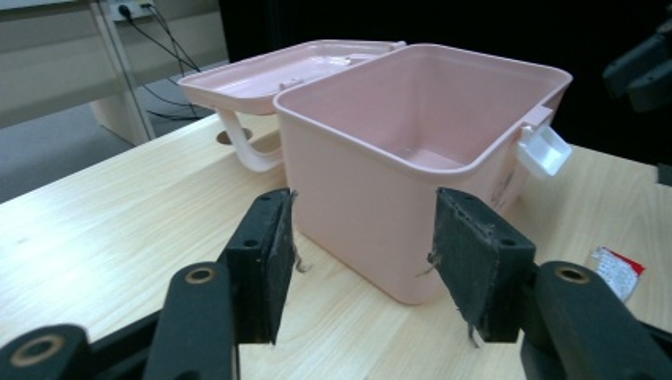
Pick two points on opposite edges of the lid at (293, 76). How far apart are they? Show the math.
Real span ~ 22.4 cm
Opposite edges: (197, 104), (404, 45)
Apparent span = sqrt((404 - 197)**2 + (104 - 45)**2) = 215 px
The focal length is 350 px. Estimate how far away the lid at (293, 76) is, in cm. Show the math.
Distance = focal length * real span / apparent span = 350 * 22.4 / 215 = 36.5 cm
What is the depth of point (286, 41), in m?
1.393
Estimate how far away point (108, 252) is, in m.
0.308
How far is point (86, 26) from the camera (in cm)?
128.2
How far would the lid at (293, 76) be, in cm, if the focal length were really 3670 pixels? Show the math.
Distance = focal length * real span / apparent span = 3670 * 22.4 / 215 = 382.4 cm
